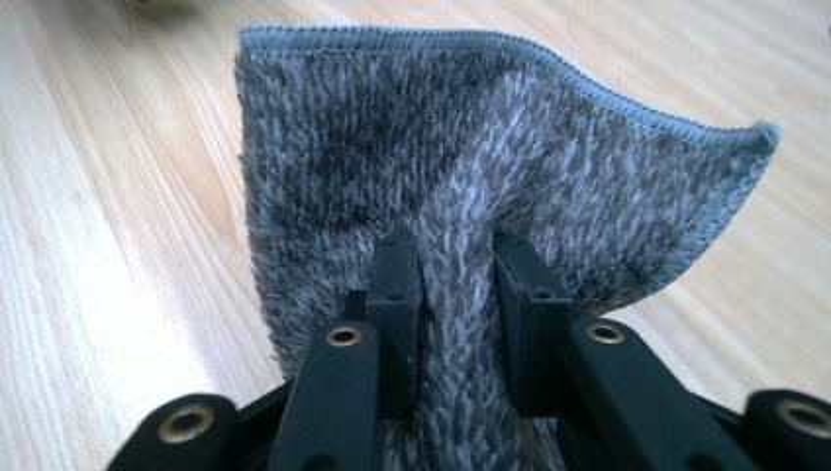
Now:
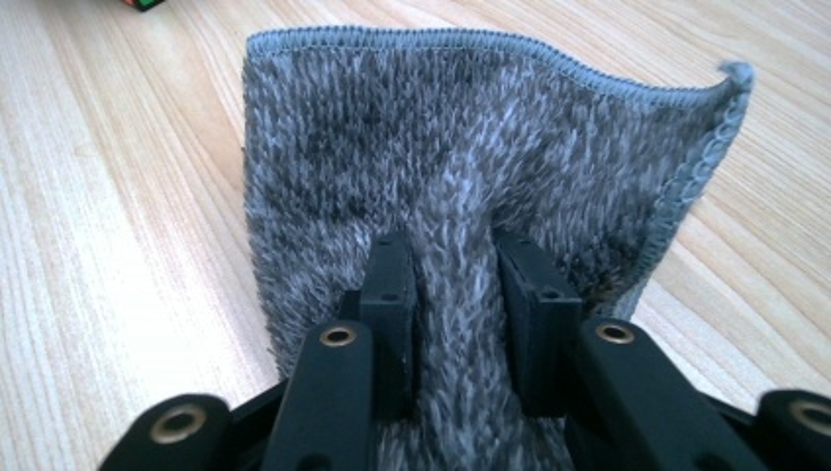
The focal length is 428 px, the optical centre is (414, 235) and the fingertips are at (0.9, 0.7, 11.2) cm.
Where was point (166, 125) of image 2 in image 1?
[157, 172]
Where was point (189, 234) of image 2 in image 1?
[178, 274]
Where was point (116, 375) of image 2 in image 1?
[113, 401]
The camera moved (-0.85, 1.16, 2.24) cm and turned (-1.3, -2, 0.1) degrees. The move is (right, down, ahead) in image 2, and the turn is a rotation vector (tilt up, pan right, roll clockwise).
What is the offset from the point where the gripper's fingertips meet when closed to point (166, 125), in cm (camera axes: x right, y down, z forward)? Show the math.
Match in image 1: (157, 172)
Lens distortion: small
Without the rotation = (157, 172) rotated by (1.3, 2, -0.1) degrees = (176, 164)
Disparity in y = 164 − 125 = 39 px
Pixels from centre = 164 − 235 = -71 px
Depth = (focal length × move down − pixels from centre × move ahead) / disparity = (428 × 1.16 − (-71) × 2.24) / 39 = (496.48 − (-159.04)) / 39 = 655.52 / 39 = 16.8 cm
Right of the camera ≈ -9.9 cm
Down from the camera ≈ -4.3 cm
From the fingertips = (right, down, depth) − fingertips = (-9.9, -4.3, 16.8) − (0.9, 0.7, 11.2) = (-10.8, -5.0, 5.6) cm
Between the fingers? no
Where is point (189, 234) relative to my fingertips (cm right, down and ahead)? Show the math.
Match in image 1: (178, 274)
Lens distortion: small
Without the rotation = (178, 274) rotated by (1.3, 2, -0.1) degrees = (198, 264)
Disparity in y = 264 − 234 = 30 px
Pixels from centre = 264 − 235 = 29 px
Depth = (focal length × move down − pixels from centre × move ahead) / disparity = (428 × 1.16 − 29 × 2.24) / 30 = (496.48 − 64.96) / 30 = 431.52 / 30 = 14.4 cm
Right of the camera = (x − centre x) × depth / focal length = (189 − 414) × 14.4 / 428 = -7.6 cm
Down from the camera = (y − centre y) × depth / focal length = (234 − 235) × 14.4 / 428 = 0.0 cm
From the fingertips = (right, down, depth) − fingertips = (-7.6, 0.0, 14.4) − (0.9, 0.7, 11.2) = (-8.5, -0.7, 3.2) cm
Between the fingers? no
